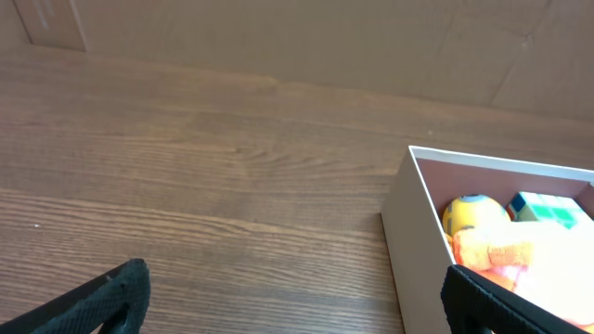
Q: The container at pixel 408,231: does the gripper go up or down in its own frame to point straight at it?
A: down
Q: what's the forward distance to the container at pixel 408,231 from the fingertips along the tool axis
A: 13.3 centimetres
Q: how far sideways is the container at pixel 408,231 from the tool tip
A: 9.3 centimetres right
